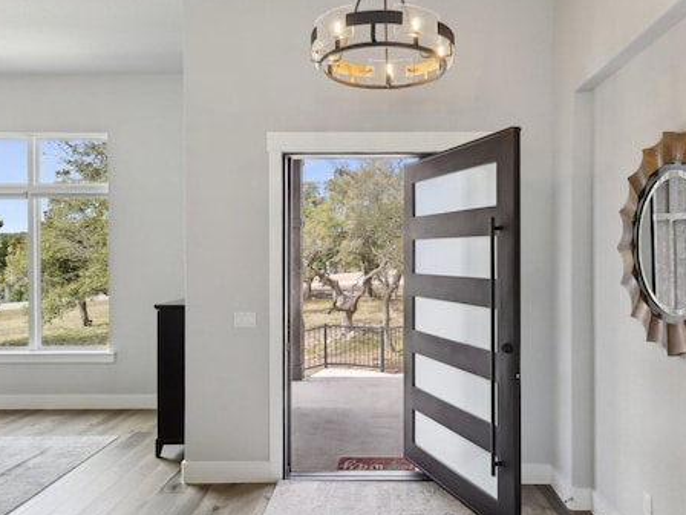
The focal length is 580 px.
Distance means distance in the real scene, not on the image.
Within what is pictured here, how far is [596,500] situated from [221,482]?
7.87ft

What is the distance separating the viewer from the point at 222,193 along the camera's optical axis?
4035 millimetres

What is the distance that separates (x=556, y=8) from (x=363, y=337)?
19.1ft

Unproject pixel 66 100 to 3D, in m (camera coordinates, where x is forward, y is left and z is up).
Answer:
(6.08, 2.79, 1.59)

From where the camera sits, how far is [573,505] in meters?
3.42

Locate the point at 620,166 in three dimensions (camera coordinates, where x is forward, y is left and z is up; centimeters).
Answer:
(308, -150, 49)

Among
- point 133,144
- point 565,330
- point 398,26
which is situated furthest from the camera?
point 133,144

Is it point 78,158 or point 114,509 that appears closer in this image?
point 114,509

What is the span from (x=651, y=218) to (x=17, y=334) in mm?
6118

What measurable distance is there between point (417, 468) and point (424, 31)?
291 centimetres

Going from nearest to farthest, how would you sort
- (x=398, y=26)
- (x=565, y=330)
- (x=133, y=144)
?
(x=398, y=26) → (x=565, y=330) → (x=133, y=144)

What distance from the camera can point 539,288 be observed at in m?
3.86

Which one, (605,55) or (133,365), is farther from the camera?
(133,365)

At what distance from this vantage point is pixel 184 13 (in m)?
4.03

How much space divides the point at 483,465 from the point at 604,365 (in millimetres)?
903

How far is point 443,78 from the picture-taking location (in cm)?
395

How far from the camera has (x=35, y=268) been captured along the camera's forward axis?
246 inches

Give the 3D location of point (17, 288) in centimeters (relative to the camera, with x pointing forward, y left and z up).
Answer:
(629, 339, -33)

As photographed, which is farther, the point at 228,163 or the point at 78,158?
the point at 78,158

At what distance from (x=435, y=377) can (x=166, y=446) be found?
237cm

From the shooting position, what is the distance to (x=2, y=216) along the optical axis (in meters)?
6.28

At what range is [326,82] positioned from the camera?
399cm

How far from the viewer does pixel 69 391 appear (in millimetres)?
6099
